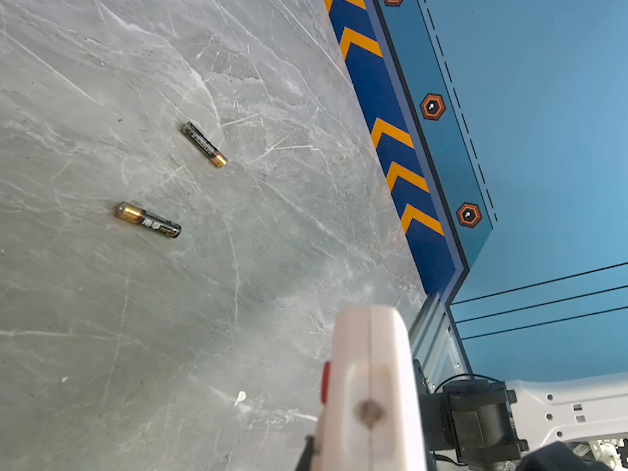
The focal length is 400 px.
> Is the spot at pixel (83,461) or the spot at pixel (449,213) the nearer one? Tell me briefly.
Pretty sure it's the spot at pixel (83,461).
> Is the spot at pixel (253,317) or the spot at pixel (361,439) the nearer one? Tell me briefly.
Pretty sure it's the spot at pixel (361,439).
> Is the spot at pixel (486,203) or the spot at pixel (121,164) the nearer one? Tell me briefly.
Pretty sure it's the spot at pixel (121,164).
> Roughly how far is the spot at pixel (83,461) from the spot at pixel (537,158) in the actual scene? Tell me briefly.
That's roughly 687 mm.
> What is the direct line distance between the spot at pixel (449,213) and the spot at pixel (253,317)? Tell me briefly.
Close to 500 mm.
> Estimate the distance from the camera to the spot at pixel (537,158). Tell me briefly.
Maybe 642 mm.
